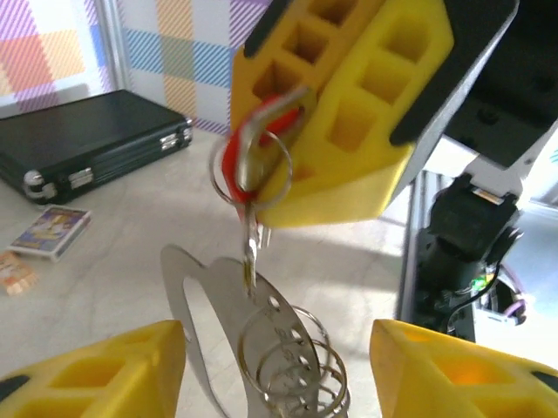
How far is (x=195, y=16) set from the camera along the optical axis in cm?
71.4

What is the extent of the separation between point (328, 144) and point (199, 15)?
0.76 m

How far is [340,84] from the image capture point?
3.10 inches

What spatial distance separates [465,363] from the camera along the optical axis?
0.237ft

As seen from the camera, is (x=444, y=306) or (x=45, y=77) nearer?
(x=444, y=306)

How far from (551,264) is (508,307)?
144 millimetres

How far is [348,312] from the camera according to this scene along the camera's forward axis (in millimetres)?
407

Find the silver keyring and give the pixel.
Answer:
(248, 174)

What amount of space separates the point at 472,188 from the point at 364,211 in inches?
13.17

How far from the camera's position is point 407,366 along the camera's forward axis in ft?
0.23

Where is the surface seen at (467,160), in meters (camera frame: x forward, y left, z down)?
(0.670, -0.382, -0.098)

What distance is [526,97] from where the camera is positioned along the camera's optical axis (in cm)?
10.3

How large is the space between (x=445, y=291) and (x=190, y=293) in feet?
1.03

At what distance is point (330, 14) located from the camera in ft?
0.29

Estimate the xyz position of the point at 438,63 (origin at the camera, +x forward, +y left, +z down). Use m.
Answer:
(0.073, -0.035, -0.032)

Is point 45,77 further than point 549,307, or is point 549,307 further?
point 45,77

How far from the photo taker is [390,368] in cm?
8.1

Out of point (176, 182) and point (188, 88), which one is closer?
point (176, 182)
